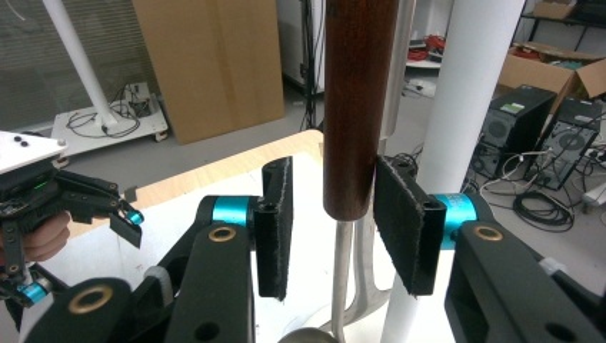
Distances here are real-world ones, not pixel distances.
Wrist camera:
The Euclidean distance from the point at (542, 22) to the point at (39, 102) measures 3.8 meters.
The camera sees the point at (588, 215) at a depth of 1.3 meters.
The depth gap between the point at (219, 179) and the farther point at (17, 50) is 1.3 meters.
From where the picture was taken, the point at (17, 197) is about 0.3 meters away.
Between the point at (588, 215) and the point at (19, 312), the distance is 1.9 meters.
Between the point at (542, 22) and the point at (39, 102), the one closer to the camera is the point at (39, 102).
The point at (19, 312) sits 0.4 meters from the camera.
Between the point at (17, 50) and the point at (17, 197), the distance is 2.4 meters.
